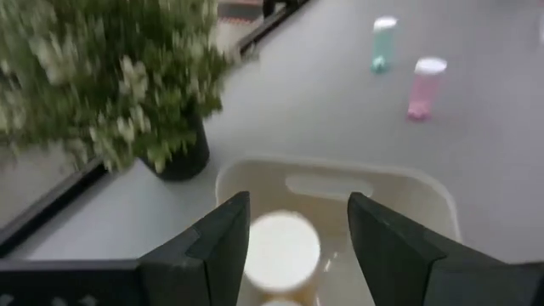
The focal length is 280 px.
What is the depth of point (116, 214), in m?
0.28
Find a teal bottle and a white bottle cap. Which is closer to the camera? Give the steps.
Teal bottle: pixel (383, 42), depth ≈ 36.3 cm
White bottle cap: pixel (280, 250), depth ≈ 16.1 cm
Depths: 16.1 < 36.3
Closer to the camera: white bottle cap
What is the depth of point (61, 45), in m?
0.15
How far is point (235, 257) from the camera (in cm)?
8.0
